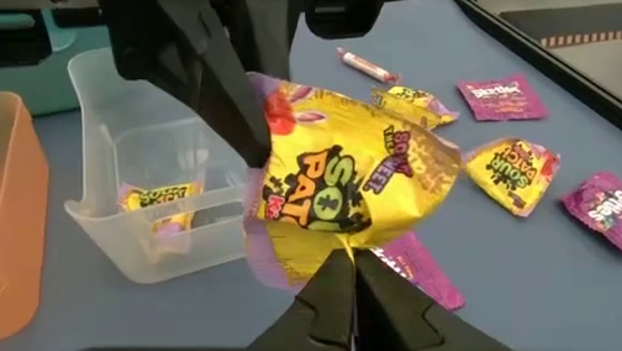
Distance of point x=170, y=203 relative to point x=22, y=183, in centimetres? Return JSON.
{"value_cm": 13}

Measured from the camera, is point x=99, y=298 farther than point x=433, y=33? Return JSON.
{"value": false}

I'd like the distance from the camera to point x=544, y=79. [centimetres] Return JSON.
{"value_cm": 49}

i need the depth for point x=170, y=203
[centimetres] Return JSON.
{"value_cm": 22}

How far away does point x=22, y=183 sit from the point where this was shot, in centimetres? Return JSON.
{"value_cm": 28}

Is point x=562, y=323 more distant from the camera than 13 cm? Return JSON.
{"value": true}

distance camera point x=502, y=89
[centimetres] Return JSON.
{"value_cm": 46}

